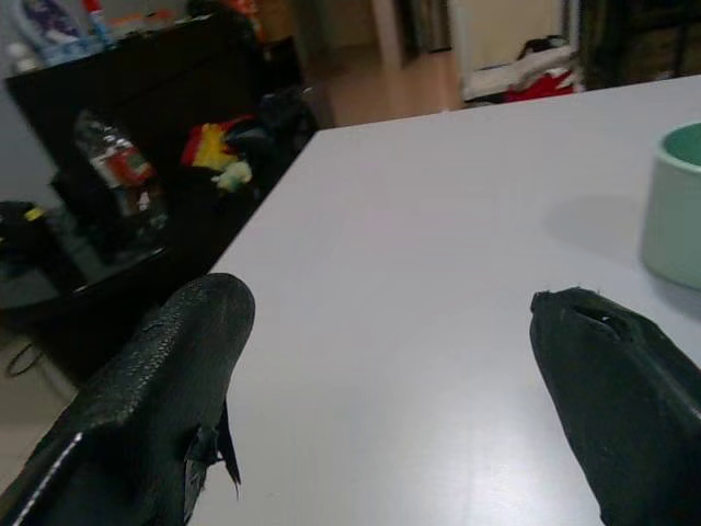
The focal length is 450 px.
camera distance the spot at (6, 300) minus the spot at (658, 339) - 37.4 inches
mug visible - YES
